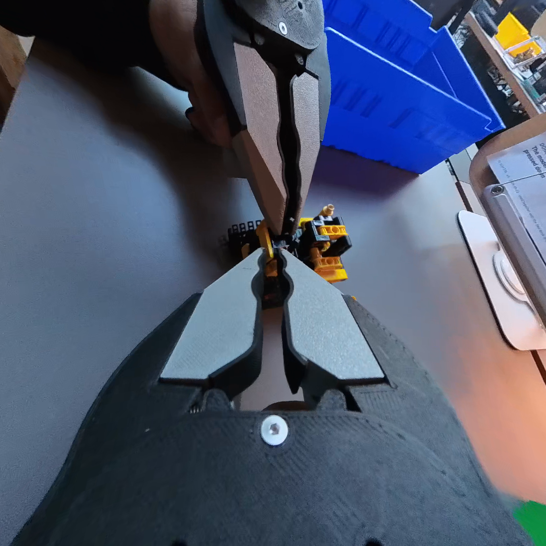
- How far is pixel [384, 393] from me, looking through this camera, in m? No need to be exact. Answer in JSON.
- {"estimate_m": 0.06}
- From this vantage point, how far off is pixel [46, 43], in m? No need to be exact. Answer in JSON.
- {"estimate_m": 0.19}
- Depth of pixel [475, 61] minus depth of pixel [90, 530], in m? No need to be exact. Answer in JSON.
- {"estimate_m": 1.51}
